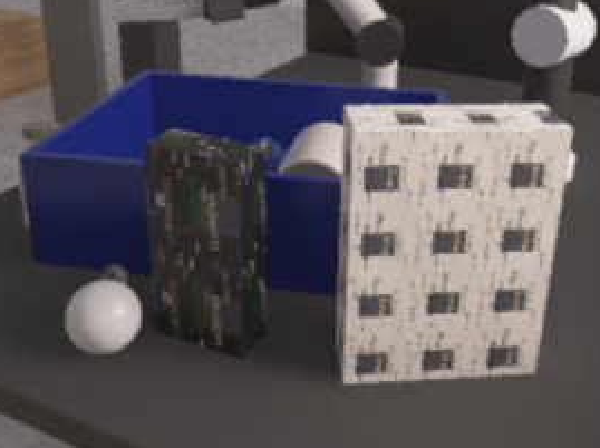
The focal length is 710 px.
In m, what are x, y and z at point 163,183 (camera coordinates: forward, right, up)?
(0.571, -0.107, 0.033)

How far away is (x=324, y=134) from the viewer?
0.772 meters

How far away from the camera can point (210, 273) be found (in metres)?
0.589

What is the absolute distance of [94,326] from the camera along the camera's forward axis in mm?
588

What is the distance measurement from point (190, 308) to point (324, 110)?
390 millimetres

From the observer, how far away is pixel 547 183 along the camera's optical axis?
514 millimetres

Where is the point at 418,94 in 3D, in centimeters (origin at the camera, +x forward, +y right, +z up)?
(88.0, 15.0, 16.4)

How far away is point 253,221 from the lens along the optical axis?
0.572m

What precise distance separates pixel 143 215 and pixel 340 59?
87.3cm

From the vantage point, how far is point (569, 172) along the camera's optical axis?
91.7 cm

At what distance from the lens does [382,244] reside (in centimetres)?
52.9

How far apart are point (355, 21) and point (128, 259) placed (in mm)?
408

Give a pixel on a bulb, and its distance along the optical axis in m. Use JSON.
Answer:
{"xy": [103, 313], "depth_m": 0.589}

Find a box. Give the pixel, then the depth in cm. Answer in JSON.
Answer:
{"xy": [447, 239], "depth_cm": 53.1}

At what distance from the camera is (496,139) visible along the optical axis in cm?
49.4
